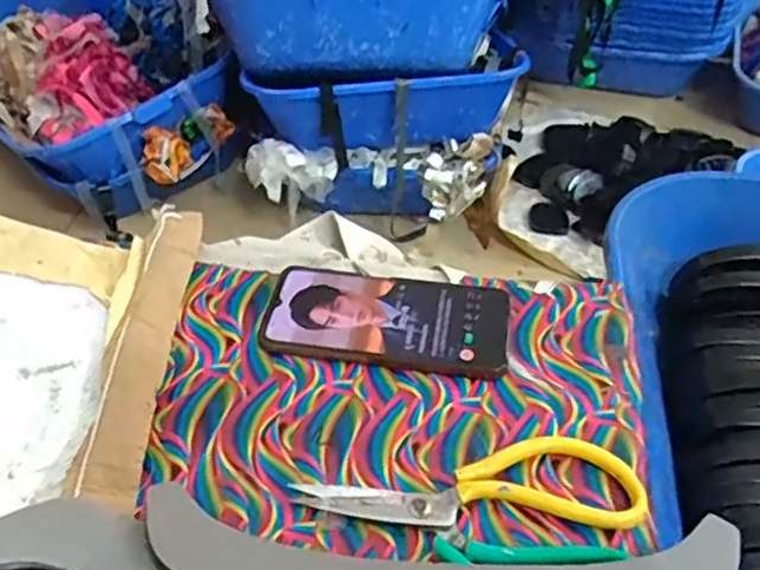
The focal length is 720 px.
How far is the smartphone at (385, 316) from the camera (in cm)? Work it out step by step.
Opposite edges: (267, 308), (509, 335)
Actual size parallel to the image plane: about 16.4 cm
Size in the image = sqrt((509 - 267)^2 + (335 - 308)^2) = 244 px
Distance = focal length * actual size / size in the image = 720 * 16.4 / 244 = 48.4 cm
